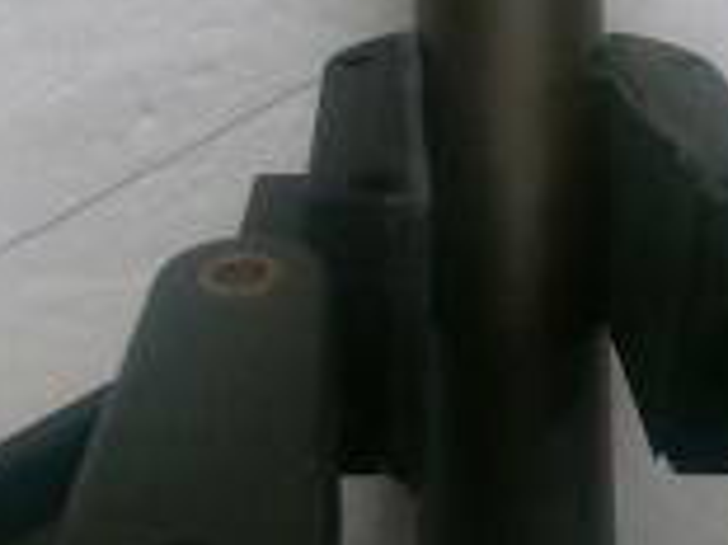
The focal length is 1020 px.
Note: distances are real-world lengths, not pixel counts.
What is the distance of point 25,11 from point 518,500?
75 millimetres

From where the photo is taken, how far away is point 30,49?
11.5 cm

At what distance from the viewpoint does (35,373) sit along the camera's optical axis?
0.372 ft

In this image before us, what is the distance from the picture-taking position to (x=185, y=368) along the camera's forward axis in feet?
0.231

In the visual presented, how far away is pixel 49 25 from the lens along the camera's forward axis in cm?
11.5

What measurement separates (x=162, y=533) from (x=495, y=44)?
5.6 centimetres

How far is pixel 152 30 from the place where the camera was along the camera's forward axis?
11.5cm

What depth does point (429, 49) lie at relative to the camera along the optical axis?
9.8cm

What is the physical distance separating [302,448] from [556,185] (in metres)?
0.042

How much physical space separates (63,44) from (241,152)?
0.91 inches

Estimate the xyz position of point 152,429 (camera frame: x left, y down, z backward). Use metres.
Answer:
(0.013, 0.010, -0.065)

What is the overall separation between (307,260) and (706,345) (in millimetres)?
33

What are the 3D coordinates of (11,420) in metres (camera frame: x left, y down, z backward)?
(0.037, 0.016, -0.113)

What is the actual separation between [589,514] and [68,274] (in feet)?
0.199

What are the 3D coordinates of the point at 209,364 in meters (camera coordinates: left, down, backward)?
(0.010, 0.006, -0.071)

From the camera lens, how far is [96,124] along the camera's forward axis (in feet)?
0.376

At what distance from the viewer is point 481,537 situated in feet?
0.306

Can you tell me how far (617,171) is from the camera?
0.095 meters
